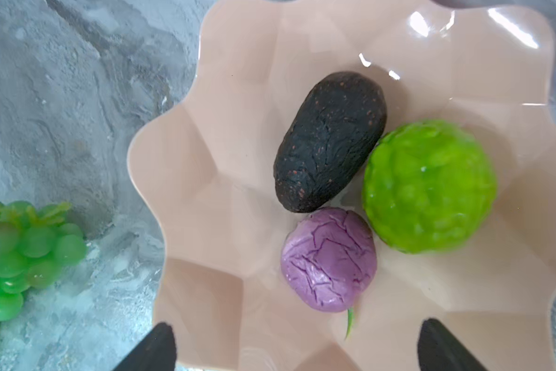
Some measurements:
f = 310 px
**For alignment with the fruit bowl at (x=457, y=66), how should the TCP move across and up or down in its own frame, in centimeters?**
Right by 10.5cm and up by 4.8cm.

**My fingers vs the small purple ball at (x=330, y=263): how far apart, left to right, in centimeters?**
Right by 2.1cm.

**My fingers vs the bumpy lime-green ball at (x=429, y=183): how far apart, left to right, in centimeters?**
Right by 6.6cm.

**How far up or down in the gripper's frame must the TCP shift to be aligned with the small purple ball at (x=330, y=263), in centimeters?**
Down by 3.4cm.

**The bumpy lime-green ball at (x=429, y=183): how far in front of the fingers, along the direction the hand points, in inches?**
2.5in.

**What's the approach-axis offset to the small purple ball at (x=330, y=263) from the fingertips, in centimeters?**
6.4cm.

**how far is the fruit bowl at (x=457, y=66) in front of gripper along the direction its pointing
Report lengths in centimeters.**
13.5cm.

